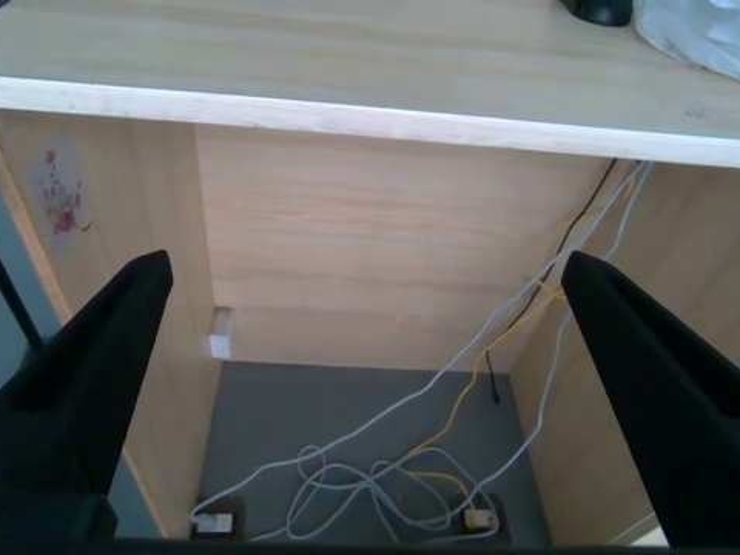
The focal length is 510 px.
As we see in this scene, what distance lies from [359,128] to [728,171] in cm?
65.0

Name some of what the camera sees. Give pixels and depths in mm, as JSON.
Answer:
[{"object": "counter", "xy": [302, 107], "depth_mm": 287}]

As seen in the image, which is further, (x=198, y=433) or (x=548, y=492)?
(x=548, y=492)

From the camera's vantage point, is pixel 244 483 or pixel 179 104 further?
pixel 244 483

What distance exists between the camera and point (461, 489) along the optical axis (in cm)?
112.1

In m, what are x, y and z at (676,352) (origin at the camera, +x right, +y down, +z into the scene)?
(0.060, 0.015, 0.105)

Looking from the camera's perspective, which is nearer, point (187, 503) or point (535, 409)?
point (187, 503)

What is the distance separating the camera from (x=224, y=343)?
1068 mm

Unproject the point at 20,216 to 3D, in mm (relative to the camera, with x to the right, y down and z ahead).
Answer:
(-256, -45, 362)

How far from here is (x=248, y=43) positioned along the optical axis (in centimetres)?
33.2

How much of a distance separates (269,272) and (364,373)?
1.273 ft

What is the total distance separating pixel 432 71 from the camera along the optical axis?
0.34m

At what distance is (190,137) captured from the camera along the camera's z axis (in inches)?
30.96

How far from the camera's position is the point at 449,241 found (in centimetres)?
101.4

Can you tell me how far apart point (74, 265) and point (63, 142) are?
0.348ft

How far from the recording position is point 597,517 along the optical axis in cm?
95.2

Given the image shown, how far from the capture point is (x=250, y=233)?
38.00 inches

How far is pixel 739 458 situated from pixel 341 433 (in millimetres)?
1137
